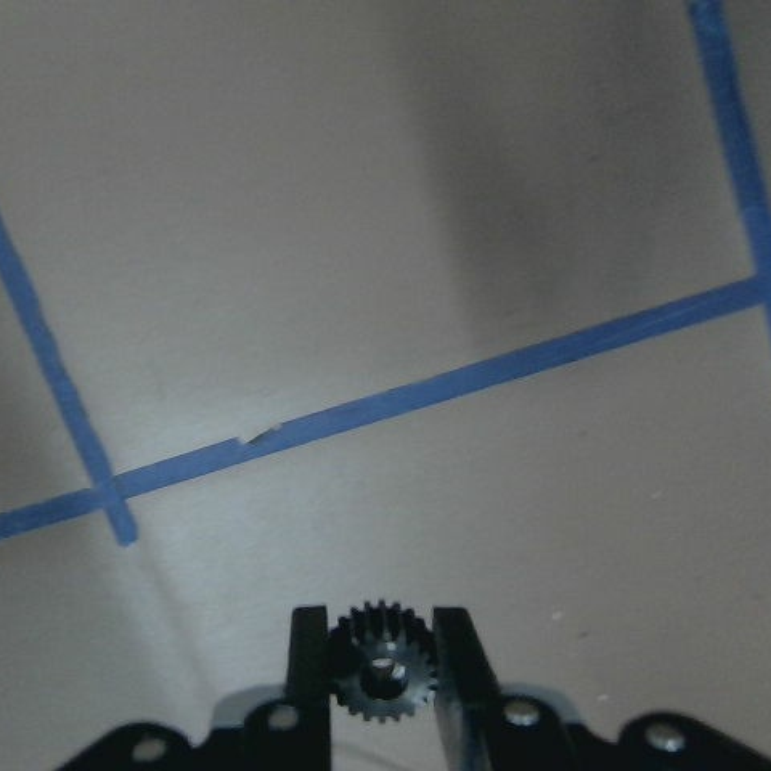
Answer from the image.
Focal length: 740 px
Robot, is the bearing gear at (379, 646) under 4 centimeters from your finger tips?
yes
